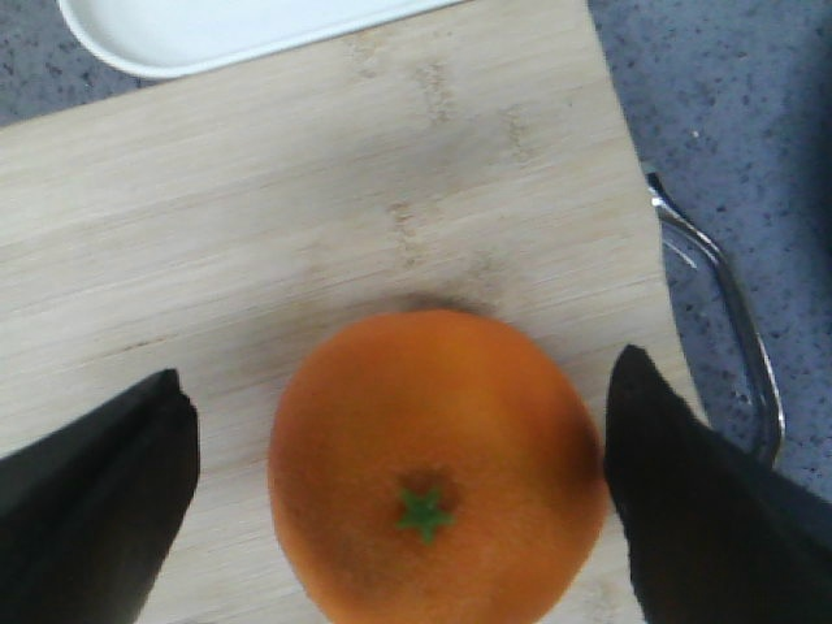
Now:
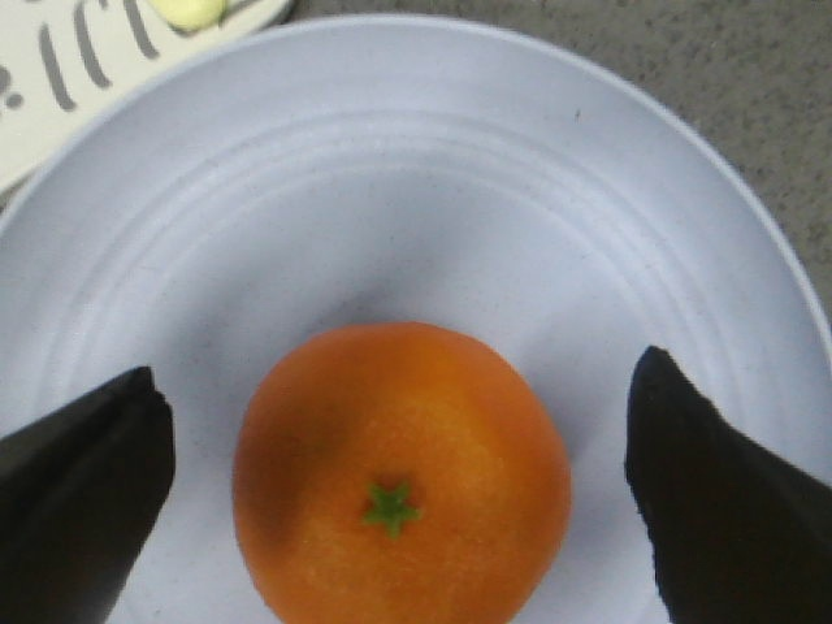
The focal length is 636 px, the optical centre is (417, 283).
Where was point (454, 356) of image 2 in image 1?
moved
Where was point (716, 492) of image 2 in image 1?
on the gripper
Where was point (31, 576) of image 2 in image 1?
on the gripper
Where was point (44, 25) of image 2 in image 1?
out of view
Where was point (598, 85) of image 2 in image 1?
out of view
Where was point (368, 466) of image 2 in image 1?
moved
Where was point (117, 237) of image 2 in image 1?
out of view
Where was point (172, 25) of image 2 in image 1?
out of view
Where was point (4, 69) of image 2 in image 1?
out of view
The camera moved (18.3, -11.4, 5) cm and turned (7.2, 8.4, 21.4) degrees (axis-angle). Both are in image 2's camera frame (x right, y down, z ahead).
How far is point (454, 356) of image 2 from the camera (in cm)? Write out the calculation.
Same point in image 1: it moved, so can't triangulate
Depth ≈ 13.5 cm
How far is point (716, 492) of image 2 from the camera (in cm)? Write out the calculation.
Same point in image 1: it moves with the camera, so can't triangulate
Depth ≈ 8.2 cm
